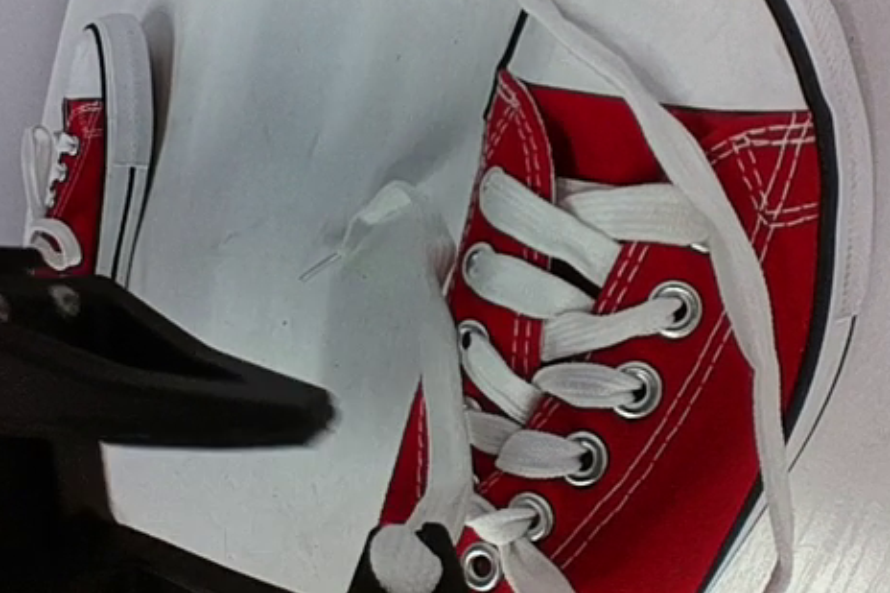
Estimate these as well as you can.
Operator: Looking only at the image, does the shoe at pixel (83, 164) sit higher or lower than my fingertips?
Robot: Higher.
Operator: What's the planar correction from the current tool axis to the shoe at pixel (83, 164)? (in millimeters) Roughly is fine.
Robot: 172 mm to the left / 29 mm down.
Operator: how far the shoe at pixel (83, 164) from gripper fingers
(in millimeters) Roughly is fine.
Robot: 290 mm.
